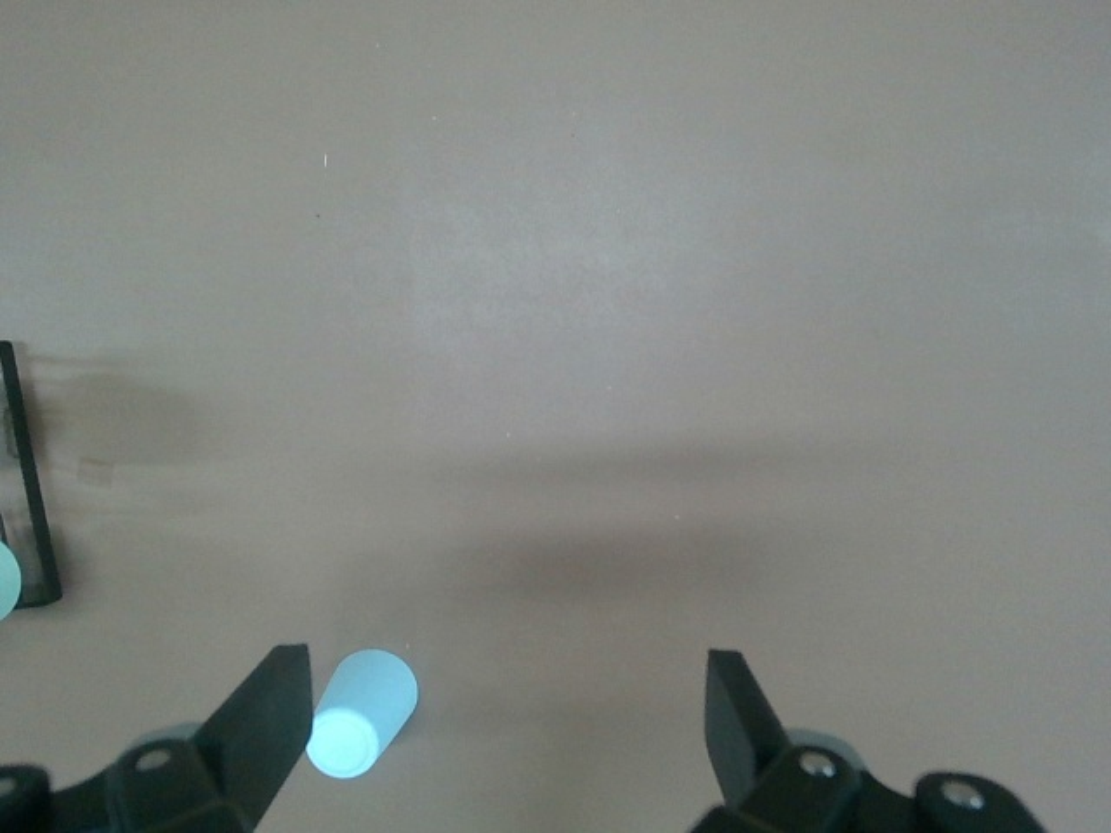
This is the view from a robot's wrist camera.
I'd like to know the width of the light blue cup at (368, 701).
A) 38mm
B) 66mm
B)
